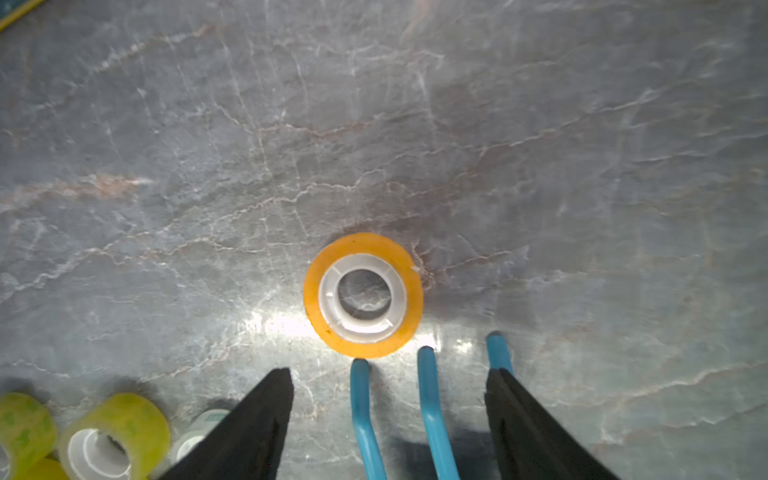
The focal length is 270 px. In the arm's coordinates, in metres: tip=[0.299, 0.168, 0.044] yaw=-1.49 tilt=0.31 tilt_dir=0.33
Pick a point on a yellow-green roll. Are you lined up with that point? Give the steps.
Yellow-green roll: at (132, 452)
Going straight down, the gripper lands at: (392, 339)
Error right in the image ≈ -0.129 m
Error up in the image ≈ -0.058 m
Image right, in the arm's axes = (cos(yaw), sin(yaw)) = (cos(-1.49), sin(-1.49)) = (0.081, -0.997)
Image up, in the arm's axes = (-sin(yaw), cos(yaw)) = (0.997, 0.081)
Move = error right × image right + error up × image up = -0.129 × (0.081, -0.997) + (-0.058) × (0.997, 0.081) = (-0.068, 0.124) m
New position = tip + move = (0.299, 0.168) + (-0.068, 0.124) = (0.231, 0.292) m
Length of the move = √((-0.068)² + 0.124²) = 0.141 m
Lined up (within 0.02 m)? 0.141 ≥ 0.02, so no
